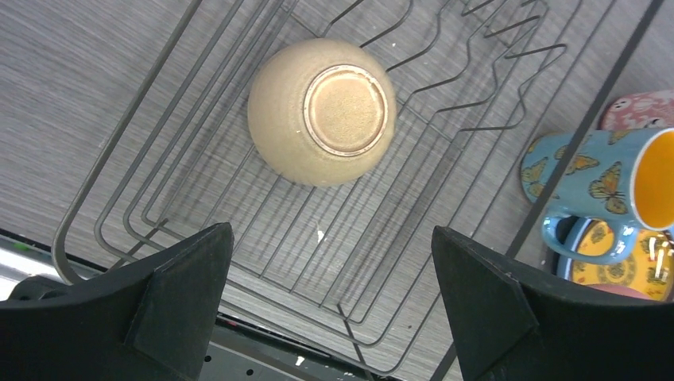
<question>Reply with right or left: which side of the blue mug is the rack @ column 333, row 283 on in the image?</question>
<answer>Left</answer>
<question>relative to the blue mug, is the bowl @ column 321, row 99 left or right in the picture?</question>
<answer>Left</answer>
<question>Image-space vertical direction needed to move the blue mug onto the bowl @ column 321, row 99: up or down?</question>
<answer>Up</answer>
<question>Considering only the vertical axis of the image, is the blue mug down or up from the rack @ column 333, row 283?</question>
<answer>Up</answer>
<question>Would advancing the gripper 140 mm along its pointing direction leave the fingertips short of the point level with the bowl @ column 321, row 99? True or false?</question>
<answer>False</answer>
